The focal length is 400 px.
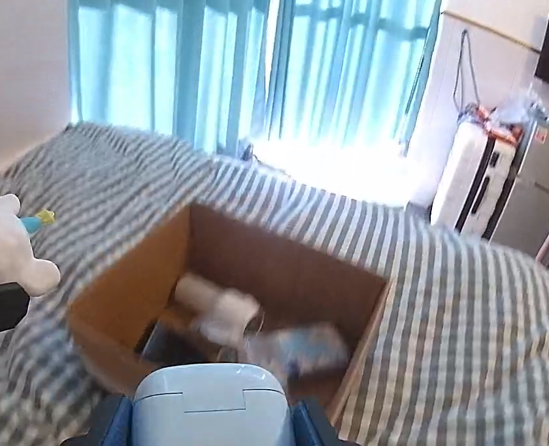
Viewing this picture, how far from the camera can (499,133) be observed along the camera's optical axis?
1.85m

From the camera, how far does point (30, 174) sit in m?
0.65

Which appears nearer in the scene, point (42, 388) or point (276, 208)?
point (42, 388)

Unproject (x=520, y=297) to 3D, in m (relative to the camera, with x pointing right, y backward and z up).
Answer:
(0.317, -0.441, -0.076)

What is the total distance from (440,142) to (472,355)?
2.23 meters

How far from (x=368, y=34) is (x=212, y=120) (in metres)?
1.09

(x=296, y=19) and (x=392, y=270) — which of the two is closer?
(x=392, y=270)

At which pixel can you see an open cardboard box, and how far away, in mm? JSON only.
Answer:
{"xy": [365, 345], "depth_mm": 314}

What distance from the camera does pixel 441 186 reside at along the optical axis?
7.589ft

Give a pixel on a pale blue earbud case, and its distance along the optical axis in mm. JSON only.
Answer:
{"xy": [210, 435], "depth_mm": 94}

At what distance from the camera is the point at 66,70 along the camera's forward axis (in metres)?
0.91

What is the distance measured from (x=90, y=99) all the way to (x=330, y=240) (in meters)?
1.00

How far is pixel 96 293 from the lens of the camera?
1.061 feet

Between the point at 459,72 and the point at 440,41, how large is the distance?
0.691 feet

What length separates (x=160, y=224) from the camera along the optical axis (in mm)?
396

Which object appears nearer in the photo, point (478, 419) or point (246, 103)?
point (478, 419)

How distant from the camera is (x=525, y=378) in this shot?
34.4cm

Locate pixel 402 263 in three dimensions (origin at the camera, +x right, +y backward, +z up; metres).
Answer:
(0.175, -0.532, -0.049)

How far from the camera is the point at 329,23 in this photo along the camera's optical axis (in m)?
2.21
